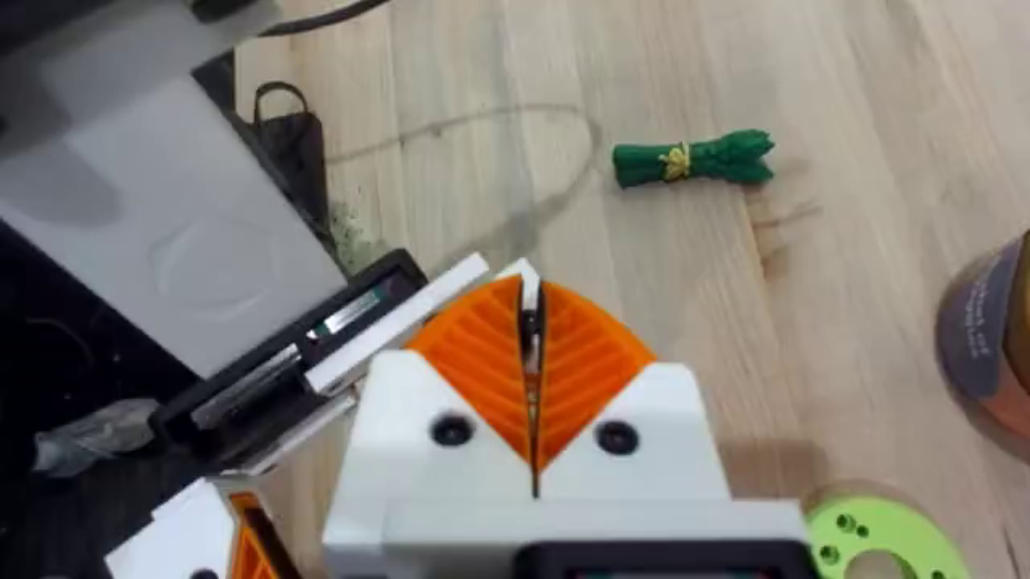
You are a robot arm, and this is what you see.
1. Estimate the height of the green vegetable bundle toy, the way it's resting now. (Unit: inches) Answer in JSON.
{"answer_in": 0.9}
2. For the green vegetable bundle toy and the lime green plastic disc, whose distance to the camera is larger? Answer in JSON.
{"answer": "green vegetable bundle toy"}
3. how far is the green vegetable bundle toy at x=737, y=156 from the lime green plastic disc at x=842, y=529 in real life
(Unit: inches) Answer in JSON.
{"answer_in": 8.9}
